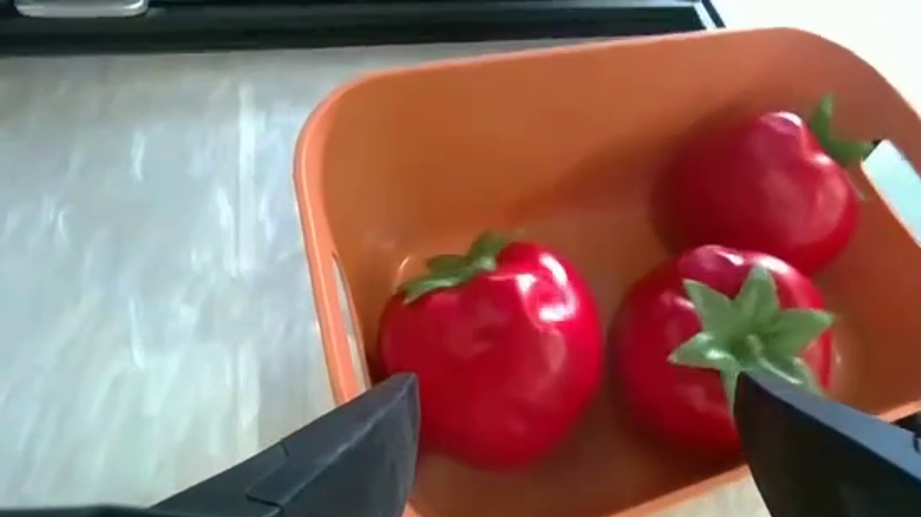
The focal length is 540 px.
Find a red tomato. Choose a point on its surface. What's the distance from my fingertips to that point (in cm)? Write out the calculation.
Where the fingertips would meet: at (588, 396), depth ≈ 10.9 cm
Red tomato: at (757, 193), depth ≈ 18.6 cm
Ahead = object depth − fingertip depth = 18.6 − 10.9 = 7.7 cm
Right of the fingertips ≈ 6.5 cm
Down from the fingertips ≈ -5.6 cm
Total distance = √(ahead² + right² + down²) = √(7.7² + 6.5² + (-5.6)²) = 11.5 cm
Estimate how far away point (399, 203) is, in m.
0.193
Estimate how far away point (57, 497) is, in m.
0.168
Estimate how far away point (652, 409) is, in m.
0.161
